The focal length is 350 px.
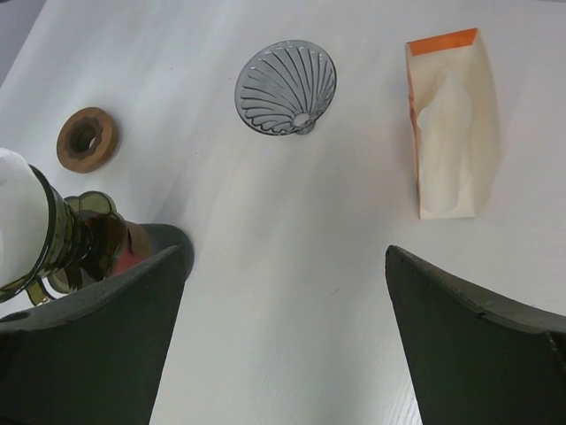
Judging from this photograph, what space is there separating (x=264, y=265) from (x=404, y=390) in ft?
0.637

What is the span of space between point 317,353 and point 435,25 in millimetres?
407

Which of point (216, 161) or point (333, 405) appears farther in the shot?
point (216, 161)

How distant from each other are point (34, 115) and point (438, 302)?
693 millimetres

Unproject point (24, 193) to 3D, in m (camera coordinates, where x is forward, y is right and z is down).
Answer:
(0.232, -0.178, -0.014)

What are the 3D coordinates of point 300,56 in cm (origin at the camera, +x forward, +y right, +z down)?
(37.0, 1.4, -16.9)

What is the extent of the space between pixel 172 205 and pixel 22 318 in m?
0.396

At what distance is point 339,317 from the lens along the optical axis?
0.370 metres

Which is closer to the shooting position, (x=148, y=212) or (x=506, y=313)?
(x=506, y=313)

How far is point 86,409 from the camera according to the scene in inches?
3.09

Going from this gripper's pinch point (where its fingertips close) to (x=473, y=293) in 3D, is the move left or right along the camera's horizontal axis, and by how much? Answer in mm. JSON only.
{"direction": "right", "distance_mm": 51}

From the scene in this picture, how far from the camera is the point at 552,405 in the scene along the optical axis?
0.060 m

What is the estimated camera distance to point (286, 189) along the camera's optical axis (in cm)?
41.9

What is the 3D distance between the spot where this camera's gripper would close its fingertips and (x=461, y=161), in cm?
21.2

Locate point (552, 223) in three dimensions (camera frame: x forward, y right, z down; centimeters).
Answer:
(33.4, 25.9, 0.9)

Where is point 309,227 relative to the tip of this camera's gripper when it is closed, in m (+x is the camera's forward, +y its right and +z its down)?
(0.251, 0.027, -0.002)

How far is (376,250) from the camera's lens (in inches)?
14.74

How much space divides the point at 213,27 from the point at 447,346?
1.775 ft

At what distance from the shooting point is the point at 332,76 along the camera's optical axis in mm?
342

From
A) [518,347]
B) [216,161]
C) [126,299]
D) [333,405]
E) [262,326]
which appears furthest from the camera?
[216,161]

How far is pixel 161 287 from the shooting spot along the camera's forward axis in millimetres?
122

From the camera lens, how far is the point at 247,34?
488 millimetres

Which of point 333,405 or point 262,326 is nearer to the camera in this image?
point 333,405

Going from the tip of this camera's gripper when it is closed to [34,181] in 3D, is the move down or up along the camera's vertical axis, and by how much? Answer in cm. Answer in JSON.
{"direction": "up", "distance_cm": 3.9}

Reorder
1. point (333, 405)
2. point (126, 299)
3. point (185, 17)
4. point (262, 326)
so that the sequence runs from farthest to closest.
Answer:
point (185, 17), point (262, 326), point (333, 405), point (126, 299)

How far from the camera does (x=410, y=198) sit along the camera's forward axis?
14.83 inches

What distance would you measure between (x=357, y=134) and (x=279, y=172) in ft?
0.343
